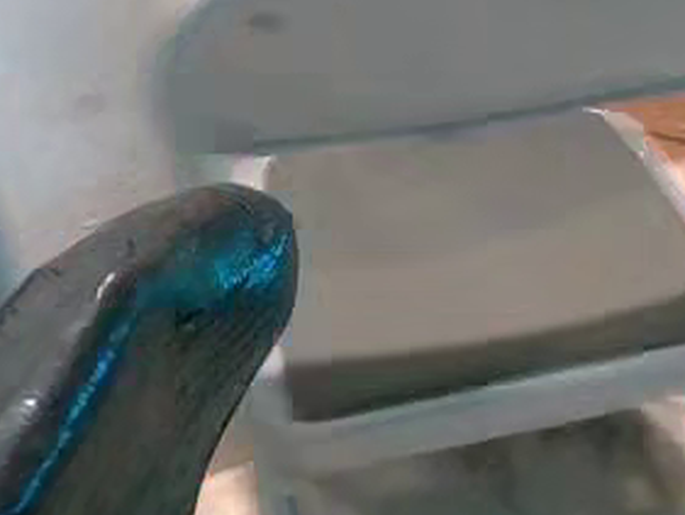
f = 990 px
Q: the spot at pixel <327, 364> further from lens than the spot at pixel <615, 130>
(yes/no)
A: No.
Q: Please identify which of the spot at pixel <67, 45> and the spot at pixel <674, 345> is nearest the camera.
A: The spot at pixel <674, 345>.
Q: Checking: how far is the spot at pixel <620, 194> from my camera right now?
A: 871 millimetres.
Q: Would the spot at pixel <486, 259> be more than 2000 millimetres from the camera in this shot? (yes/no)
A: No.
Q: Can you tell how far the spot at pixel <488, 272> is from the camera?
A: 819 millimetres.
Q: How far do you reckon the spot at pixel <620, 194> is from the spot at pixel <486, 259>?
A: 150 millimetres.
